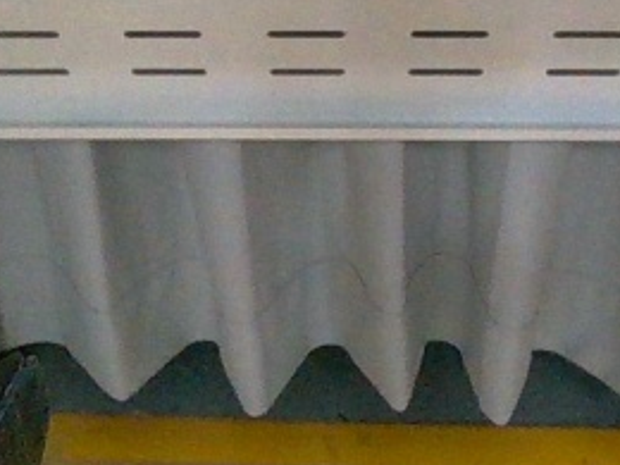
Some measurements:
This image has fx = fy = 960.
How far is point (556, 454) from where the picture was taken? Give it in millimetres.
Point (556, 454) lies at roughly 848 mm from the camera.
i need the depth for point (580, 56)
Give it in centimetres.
The distance between the lens and point (580, 56) is 57.2 cm.
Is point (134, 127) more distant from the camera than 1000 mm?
No
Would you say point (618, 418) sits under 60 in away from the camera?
Yes
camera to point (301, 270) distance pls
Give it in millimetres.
The range from the camera to point (301, 270) is 753 mm.
